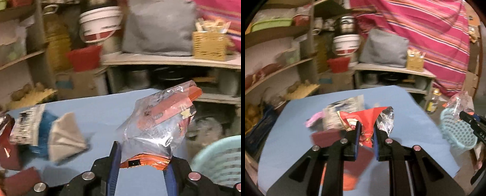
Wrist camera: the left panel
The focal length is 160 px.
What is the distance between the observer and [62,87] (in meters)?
0.969

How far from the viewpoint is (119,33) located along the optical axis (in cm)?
105.4

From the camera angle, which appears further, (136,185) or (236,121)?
(236,121)

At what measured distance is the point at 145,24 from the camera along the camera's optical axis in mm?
796

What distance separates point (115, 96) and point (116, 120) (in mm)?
158

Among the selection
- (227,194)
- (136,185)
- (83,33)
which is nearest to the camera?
(227,194)

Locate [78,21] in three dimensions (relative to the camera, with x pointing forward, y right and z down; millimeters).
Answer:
(1163, -345, -605)

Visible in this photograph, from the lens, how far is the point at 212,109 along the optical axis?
930 millimetres

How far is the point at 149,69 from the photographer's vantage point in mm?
924

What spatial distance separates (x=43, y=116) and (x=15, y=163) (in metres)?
0.138

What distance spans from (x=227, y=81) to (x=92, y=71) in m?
0.723

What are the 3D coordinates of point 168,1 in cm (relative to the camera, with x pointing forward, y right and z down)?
(68.8, 22.8, -49.3)

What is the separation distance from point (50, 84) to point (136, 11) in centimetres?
67.8

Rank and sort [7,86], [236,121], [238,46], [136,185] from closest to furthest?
[136,185]
[236,121]
[238,46]
[7,86]

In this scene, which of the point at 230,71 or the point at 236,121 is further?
the point at 236,121

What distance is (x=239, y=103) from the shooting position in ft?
2.095

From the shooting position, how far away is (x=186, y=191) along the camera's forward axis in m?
0.064

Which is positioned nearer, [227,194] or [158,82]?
[227,194]

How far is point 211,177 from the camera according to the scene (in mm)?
270

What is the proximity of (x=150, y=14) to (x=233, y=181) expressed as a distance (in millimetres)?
807

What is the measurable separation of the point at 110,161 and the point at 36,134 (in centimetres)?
27.4

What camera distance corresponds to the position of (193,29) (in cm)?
68.4

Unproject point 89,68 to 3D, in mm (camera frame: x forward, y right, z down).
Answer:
(932, -186, -171)
